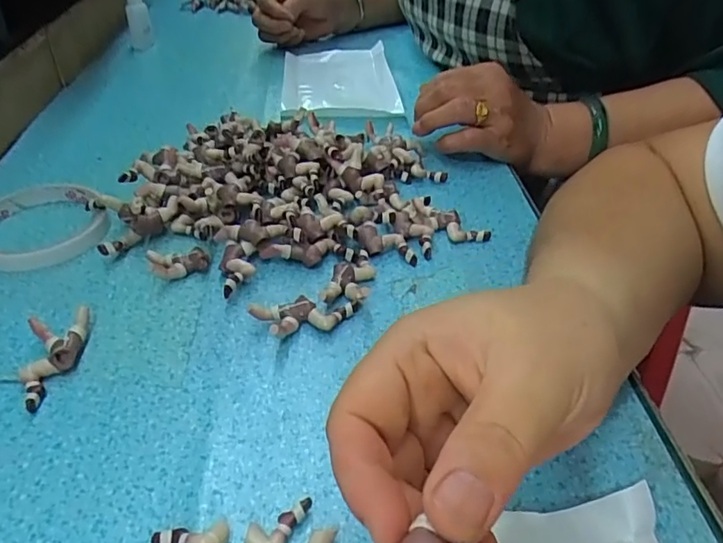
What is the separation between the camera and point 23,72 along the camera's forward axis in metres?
0.516

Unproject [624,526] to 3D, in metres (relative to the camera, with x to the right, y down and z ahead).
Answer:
(0.106, 0.103, 0.225)

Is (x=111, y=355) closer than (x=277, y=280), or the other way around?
(x=111, y=355)

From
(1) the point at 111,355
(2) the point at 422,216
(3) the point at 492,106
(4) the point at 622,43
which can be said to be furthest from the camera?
(4) the point at 622,43

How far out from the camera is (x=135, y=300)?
325 mm

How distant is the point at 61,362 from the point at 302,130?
10.68 inches

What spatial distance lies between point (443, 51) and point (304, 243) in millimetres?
349

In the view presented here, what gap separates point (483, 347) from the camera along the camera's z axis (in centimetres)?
17.0

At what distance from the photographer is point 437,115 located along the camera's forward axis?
42.6 cm

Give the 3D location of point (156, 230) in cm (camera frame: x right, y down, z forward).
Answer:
(-13.5, -2.7, 36.6)

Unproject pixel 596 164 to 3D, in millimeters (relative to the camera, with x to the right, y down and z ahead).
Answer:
(142, -64, 335)

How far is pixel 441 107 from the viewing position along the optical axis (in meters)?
0.422

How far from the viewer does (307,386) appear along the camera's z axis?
0.279m

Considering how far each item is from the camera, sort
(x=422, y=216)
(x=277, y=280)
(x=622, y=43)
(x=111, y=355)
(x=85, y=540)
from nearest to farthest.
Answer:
(x=85, y=540) → (x=111, y=355) → (x=277, y=280) → (x=422, y=216) → (x=622, y=43)

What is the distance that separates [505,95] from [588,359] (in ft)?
1.016

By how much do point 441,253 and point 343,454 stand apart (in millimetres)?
231

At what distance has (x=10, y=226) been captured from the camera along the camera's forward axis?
382 millimetres

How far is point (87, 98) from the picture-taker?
1.883 ft

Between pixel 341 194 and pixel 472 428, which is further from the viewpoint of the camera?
pixel 341 194

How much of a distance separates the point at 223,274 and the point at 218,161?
0.333ft

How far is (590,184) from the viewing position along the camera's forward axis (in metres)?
0.309

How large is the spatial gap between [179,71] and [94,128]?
17.2 centimetres

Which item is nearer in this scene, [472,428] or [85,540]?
[472,428]
